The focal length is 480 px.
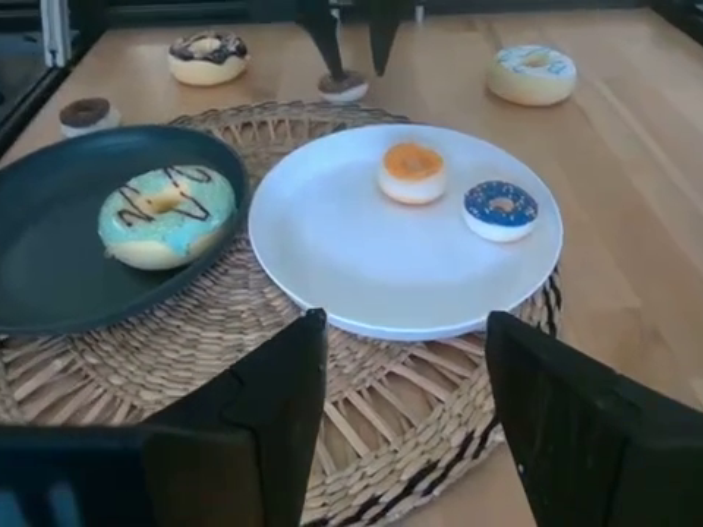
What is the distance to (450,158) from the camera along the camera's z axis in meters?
0.353

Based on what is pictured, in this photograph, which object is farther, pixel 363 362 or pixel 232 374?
pixel 363 362

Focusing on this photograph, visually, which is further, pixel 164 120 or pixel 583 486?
pixel 164 120

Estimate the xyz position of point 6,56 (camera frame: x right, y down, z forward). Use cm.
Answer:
(-144.8, -87.1, 202.6)

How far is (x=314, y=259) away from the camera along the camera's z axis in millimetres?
295

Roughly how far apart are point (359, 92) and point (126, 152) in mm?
221

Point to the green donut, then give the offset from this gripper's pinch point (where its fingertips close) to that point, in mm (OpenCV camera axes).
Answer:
(161, 215), offset (-126, -46, 175)

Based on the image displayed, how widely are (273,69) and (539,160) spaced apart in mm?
300

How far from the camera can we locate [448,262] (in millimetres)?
295

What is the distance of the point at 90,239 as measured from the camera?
320mm

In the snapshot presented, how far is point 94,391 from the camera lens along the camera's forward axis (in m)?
0.246

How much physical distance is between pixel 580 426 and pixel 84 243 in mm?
327

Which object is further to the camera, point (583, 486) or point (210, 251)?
point (210, 251)

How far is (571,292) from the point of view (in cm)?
28.8

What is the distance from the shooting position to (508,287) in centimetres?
26.8

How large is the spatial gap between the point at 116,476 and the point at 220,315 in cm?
24.9

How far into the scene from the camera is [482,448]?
0.220 metres

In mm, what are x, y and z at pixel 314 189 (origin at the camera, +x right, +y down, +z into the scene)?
(-26, -52, 339)

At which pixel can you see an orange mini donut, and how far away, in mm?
(412, 167), 327 mm
